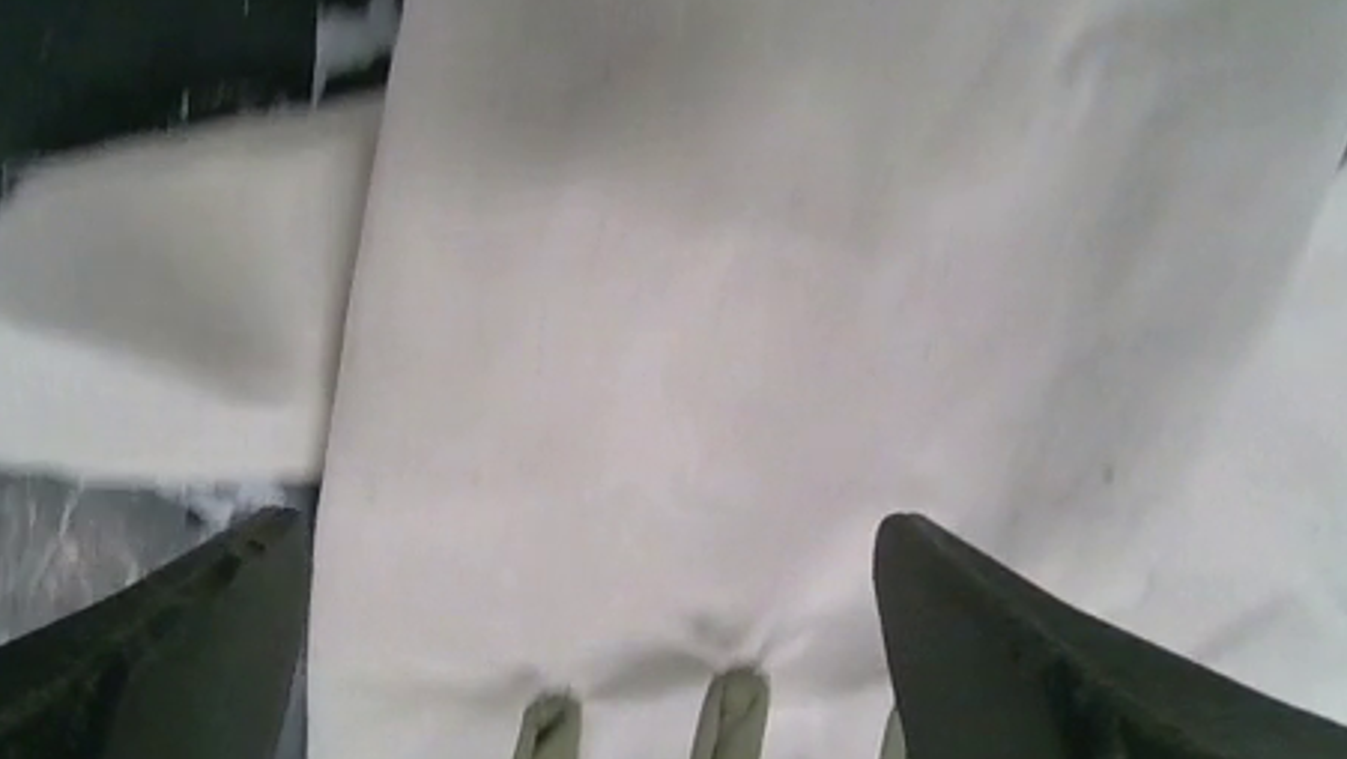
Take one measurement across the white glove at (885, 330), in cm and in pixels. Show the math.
True span ≈ 12.6 cm
Edges: (365, 235), (1217, 392)
Span in pixels = √((1217 - 365)² + (392 - 235)²) = 866 px
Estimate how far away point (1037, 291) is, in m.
0.178
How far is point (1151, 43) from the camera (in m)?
0.160
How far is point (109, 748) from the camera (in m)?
0.090
